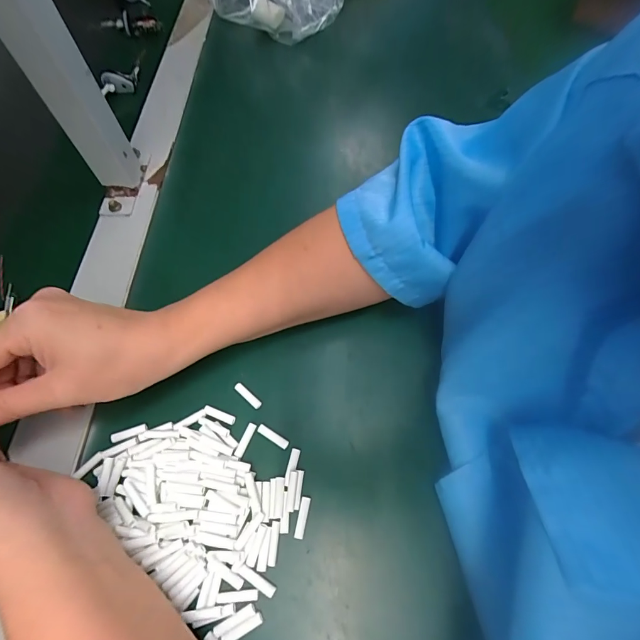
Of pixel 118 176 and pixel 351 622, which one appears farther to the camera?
pixel 118 176

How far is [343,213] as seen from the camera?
0.811 feet

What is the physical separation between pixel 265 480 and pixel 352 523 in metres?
0.059

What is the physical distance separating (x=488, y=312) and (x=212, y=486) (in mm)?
192

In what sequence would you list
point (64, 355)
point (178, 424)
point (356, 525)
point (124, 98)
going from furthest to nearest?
point (124, 98) → point (178, 424) → point (356, 525) → point (64, 355)

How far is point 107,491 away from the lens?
227 millimetres

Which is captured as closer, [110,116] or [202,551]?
[202,551]

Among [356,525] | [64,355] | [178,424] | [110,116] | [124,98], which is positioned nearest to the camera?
[64,355]

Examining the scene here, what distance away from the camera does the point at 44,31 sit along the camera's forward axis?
243 millimetres

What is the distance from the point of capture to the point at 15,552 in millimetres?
160

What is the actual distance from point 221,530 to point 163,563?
3.4cm

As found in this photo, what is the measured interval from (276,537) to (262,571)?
1.8 cm

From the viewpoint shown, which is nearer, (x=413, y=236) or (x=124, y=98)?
(x=413, y=236)

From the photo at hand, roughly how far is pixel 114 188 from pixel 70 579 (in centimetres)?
31.7

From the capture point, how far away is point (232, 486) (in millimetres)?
223

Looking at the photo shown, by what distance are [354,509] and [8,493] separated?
178 mm

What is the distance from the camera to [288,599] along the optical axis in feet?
0.669

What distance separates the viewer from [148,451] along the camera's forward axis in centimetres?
23.7

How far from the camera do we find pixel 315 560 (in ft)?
0.698

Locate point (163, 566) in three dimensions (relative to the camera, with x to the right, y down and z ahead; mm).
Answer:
(-88, 138, 205)

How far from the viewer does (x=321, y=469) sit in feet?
0.773

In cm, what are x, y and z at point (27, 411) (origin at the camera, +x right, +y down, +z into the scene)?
(-16.7, 5.2, 20.9)

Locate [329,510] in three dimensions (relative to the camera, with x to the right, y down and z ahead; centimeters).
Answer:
(0.6, 11.7, 22.5)
